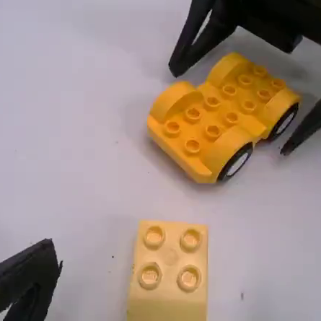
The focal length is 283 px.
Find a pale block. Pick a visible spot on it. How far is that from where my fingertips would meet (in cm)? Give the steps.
Where the fingertips would meet: pixel (195, 253), depth ≈ 9.5 cm
Pale block: pixel (169, 271), depth ≈ 11.6 cm
Ahead = object depth - fingertip depth = 11.6 - 9.5 = 2.1 cm
Right of the fingertips ≈ -1.1 cm
Down from the fingertips ≈ 1.5 cm
Total distance = √(ahead² + right² + down²) = √(2.1² + (-1.1)² + 1.5²) = 2.8 cm
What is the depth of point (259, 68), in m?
0.193
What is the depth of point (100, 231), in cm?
14.3
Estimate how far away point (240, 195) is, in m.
0.164
